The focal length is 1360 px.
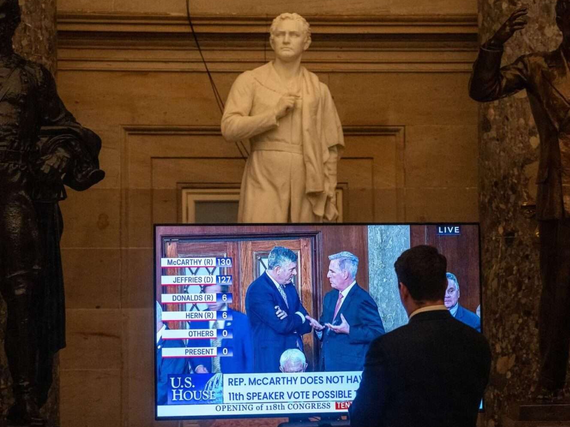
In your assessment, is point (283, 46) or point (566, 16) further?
point (283, 46)

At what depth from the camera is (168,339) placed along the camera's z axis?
314 inches

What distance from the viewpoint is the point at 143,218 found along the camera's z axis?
10.0 metres

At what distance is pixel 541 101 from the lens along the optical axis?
22.1 ft

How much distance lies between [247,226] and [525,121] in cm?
220

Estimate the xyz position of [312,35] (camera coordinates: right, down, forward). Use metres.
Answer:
(0.21, -1.33, 10.16)

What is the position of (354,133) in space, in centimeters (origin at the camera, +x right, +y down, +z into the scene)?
(52, -60, 1013)

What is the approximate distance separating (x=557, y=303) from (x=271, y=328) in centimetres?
196

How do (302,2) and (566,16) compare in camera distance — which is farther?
(302,2)

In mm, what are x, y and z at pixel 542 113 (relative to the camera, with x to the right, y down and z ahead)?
(1276, -498, 6735)

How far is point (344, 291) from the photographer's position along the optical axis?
8.01 meters

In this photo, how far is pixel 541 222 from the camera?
266 inches

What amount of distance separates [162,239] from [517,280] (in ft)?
8.02

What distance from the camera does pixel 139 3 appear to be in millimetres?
10161

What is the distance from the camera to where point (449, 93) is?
33.5 ft

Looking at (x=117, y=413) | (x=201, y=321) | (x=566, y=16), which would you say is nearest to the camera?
(x=566, y=16)

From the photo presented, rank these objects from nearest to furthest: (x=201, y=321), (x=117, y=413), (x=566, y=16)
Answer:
1. (x=566, y=16)
2. (x=201, y=321)
3. (x=117, y=413)

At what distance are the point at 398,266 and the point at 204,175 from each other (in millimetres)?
5310

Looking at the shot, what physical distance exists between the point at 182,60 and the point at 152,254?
147cm

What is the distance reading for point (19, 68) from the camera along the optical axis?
6330mm

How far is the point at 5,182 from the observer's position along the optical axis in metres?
6.21

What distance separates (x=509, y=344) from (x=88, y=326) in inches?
122

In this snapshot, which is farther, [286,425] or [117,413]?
[117,413]
